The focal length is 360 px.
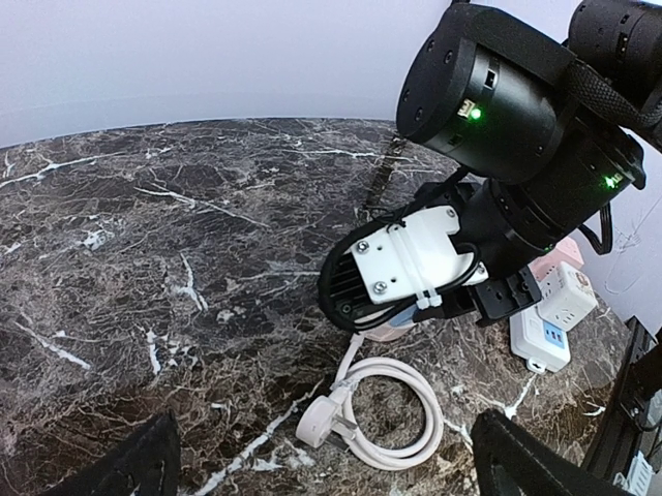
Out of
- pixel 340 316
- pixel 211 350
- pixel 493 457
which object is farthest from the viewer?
pixel 211 350

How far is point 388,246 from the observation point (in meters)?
0.193

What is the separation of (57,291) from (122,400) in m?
0.121

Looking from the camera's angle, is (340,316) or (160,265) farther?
(160,265)

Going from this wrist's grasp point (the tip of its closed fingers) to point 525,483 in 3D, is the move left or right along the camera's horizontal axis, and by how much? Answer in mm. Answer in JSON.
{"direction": "right", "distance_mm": 46}

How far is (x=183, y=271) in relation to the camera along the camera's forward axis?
314 millimetres

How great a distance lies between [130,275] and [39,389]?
0.134 meters

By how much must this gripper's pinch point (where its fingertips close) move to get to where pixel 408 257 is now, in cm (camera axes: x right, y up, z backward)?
(4.4, 5.0, -9.6)

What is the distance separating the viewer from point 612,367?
388 millimetres

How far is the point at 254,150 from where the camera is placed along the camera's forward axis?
20.24 inches

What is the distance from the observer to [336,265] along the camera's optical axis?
19.2 cm

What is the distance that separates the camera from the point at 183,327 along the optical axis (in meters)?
0.274

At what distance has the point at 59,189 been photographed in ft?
1.100

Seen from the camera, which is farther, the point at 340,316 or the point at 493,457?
the point at 340,316

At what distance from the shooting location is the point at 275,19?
0.514m

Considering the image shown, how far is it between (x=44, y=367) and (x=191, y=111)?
47.9 centimetres

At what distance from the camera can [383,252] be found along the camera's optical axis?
191 mm

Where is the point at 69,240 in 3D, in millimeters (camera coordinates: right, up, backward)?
(-252, 9, -293)

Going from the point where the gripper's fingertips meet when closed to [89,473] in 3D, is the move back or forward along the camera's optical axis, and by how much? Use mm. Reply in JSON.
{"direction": "back", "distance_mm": 38}

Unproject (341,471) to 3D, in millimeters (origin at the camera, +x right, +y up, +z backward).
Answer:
(14, -161, -223)

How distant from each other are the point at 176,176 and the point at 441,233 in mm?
343

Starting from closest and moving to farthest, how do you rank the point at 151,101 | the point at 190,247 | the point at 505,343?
the point at 190,247
the point at 505,343
the point at 151,101

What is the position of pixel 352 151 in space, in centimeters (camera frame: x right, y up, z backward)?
(5.2, 17.2, -60.6)

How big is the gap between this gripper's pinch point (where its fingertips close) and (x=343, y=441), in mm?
174

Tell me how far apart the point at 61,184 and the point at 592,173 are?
48.9 cm

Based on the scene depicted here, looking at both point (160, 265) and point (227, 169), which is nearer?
point (160, 265)
